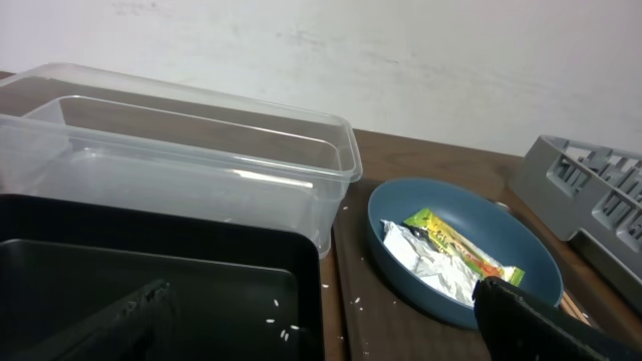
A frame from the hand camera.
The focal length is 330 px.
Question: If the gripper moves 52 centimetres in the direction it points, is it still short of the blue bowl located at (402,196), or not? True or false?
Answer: False.

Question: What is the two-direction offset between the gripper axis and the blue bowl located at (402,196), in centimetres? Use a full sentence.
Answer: The in-plane displacement from the gripper axis to the blue bowl located at (402,196) amounts to 9.9 centimetres right and 12.4 centimetres down.

